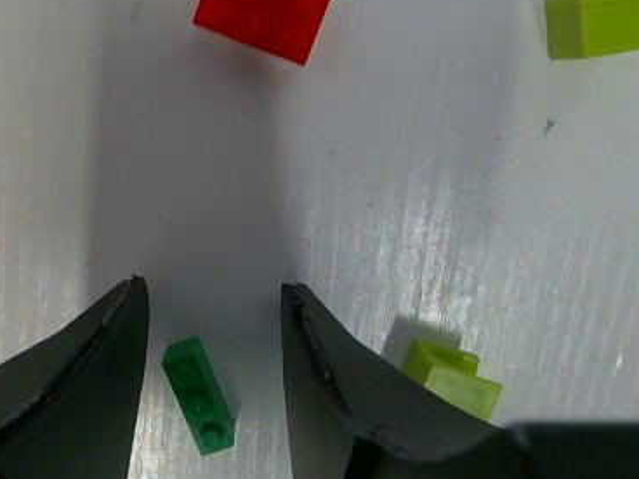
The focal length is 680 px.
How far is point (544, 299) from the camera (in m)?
0.151
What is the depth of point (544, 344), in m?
0.153
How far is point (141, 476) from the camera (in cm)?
16.1
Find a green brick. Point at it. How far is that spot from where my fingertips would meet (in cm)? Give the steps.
Where the fingertips would meet: pixel (212, 295), depth ~ 14.9 cm
Green brick: pixel (184, 365), depth ~ 15.0 cm
Ahead = object depth - fingertip depth = 15.0 - 14.9 = 0.1 cm
Right of the fingertips ~ -0.6 cm
Down from the fingertips ~ 1.6 cm
Total distance = sqrt(ahead**2 + right**2 + down**2) = sqrt(0.1**2 + (-0.6)**2 + 1.6**2) = 1.7 cm
